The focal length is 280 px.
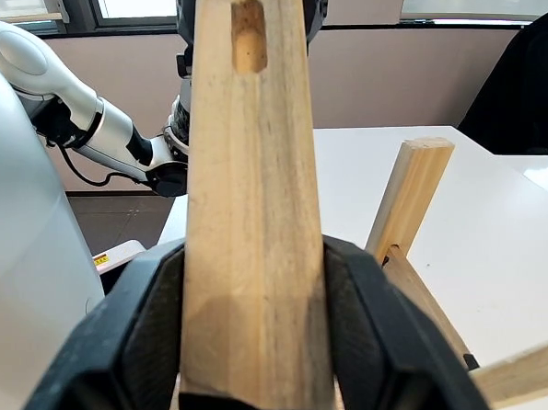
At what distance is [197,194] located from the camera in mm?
89

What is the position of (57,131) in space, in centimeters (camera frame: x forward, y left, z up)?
(33.2, 25.7, 8.7)

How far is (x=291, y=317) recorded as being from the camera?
0.243ft

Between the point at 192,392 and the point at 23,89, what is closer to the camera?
the point at 192,392

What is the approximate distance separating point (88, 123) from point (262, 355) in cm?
38.1

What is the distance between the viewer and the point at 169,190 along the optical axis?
0.43 meters

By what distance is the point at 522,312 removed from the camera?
0.35m

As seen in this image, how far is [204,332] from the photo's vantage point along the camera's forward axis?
0.07m

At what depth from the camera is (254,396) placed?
68 millimetres

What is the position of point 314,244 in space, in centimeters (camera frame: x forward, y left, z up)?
(8.2, -1.2, -1.2)

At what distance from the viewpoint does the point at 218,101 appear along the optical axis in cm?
10.0

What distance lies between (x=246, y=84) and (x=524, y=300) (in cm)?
45.9

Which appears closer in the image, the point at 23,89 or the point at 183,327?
the point at 183,327

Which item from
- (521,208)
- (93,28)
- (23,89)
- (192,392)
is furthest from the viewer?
(93,28)

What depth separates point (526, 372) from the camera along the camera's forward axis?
0.12 meters

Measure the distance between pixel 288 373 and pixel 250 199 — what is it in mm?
50

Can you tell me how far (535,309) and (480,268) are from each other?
0.08m

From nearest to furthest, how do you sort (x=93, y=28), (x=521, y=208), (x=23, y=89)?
(x=23, y=89), (x=521, y=208), (x=93, y=28)

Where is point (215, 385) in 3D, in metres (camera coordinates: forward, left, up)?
(0.069, 0.015, -0.047)

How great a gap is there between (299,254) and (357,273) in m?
0.02

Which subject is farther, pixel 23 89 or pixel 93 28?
pixel 93 28

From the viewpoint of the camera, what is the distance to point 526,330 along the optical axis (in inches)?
12.98

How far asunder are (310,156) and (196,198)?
0.04 m
